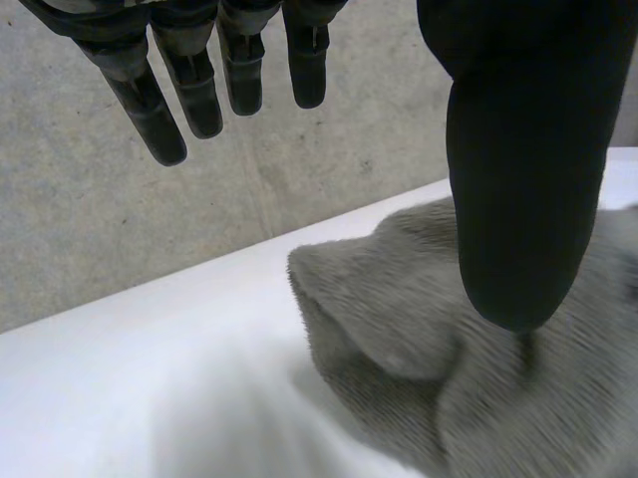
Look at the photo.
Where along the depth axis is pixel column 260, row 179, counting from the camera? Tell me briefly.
Close to 65.3 cm.

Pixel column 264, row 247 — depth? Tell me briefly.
Somewhere near 64.0 cm.

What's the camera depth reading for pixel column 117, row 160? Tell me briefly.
I'd estimate 56.0 cm.

